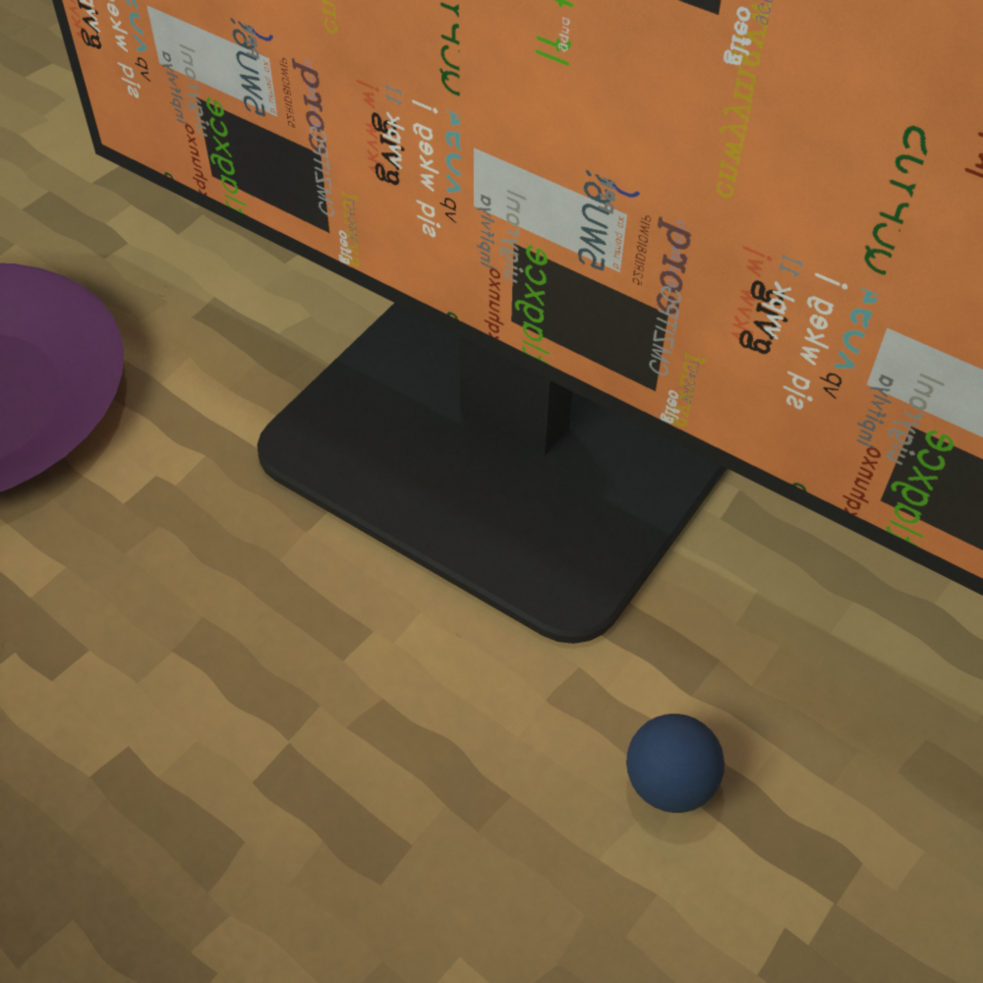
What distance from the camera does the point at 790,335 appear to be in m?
0.510

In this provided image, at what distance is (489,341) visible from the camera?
0.628m

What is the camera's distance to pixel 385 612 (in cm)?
63.3

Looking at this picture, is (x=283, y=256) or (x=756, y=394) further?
(x=283, y=256)

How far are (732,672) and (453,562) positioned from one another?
14.7 cm

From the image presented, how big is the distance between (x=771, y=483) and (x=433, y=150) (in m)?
0.210

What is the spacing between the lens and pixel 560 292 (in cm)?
57.2

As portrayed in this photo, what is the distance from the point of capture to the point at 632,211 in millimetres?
514

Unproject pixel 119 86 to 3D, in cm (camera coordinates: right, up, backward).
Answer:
(-19.3, 21.0, -66.4)

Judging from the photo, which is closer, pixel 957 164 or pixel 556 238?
pixel 957 164

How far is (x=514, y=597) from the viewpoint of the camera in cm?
62.8

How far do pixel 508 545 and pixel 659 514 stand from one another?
80mm

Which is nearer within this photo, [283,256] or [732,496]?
[732,496]

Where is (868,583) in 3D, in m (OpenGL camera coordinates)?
(0.191, -0.047, -0.648)

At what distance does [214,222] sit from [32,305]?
0.129 meters

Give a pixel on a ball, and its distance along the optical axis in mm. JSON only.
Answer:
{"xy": [675, 763], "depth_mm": 541}

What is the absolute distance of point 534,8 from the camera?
47.4 centimetres

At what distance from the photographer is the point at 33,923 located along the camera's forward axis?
1.762ft
